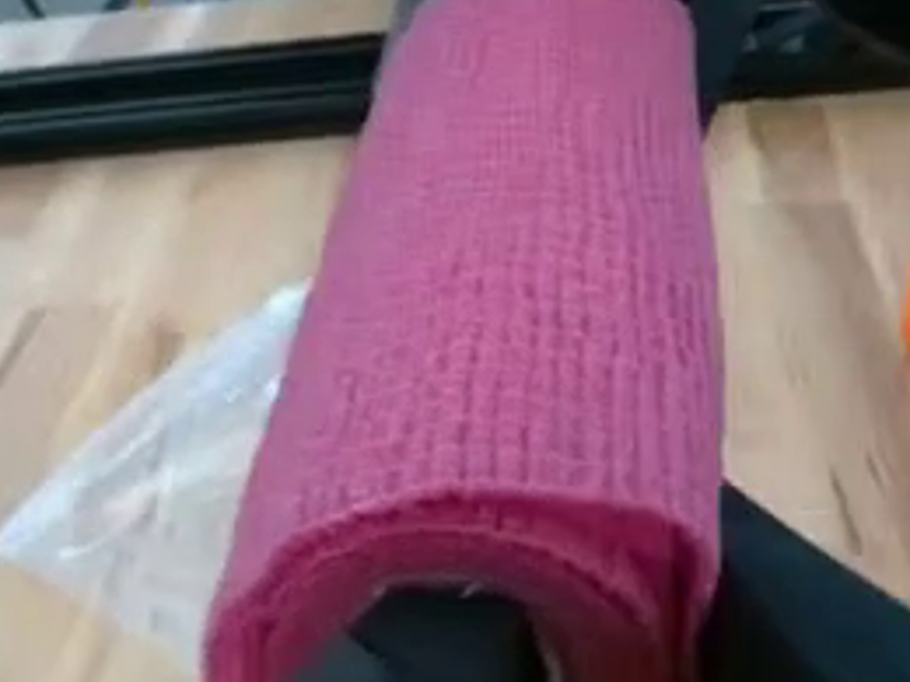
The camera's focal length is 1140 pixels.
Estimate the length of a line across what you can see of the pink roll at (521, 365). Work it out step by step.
True size: about 4.0 cm
Edges: (305, 308), (717, 417)
Size in pixels = sqrt((717 - 305)^2 + (417 - 308)^2) = 426 px
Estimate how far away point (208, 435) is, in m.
0.42
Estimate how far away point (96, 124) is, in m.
0.59
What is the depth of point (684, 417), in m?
0.09
